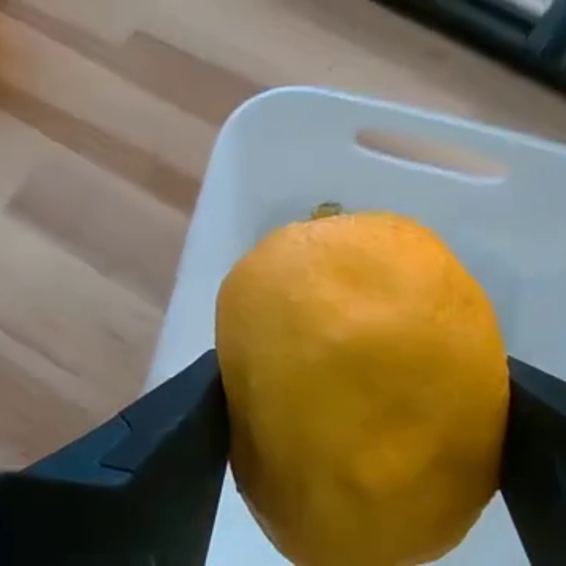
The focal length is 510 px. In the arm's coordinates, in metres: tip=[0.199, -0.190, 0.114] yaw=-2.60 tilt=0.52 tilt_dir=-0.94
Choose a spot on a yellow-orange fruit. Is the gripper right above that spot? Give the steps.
Yellow-orange fruit: pixel (363, 385)
Going straight down, the gripper lands at: (365, 372)
Offset right in the image: about -0.002 m
Offset up in the image: about -0.001 m
Image right, in the arm's axes = (cos(yaw), sin(yaw)) = (cos(-2.60), sin(-2.60)) = (-0.857, -0.516)
Image up, in the arm's axes = (-sin(yaw), cos(yaw)) = (0.516, -0.857)
Move = offset right * image right + offset up * image up = -0.002 * (-0.857, -0.516) + (-0.001) * (0.516, -0.857) = (0.001, 0.002) m
New position = tip + move = (0.199, -0.190) + (0.001, 0.002) = (0.200, -0.188) m
Distance to move = sqrt(0.001^2 + 0.002^2) = 0.002 m
Lined up (within 0.02 m)? 0.002 < 0.02, so yes
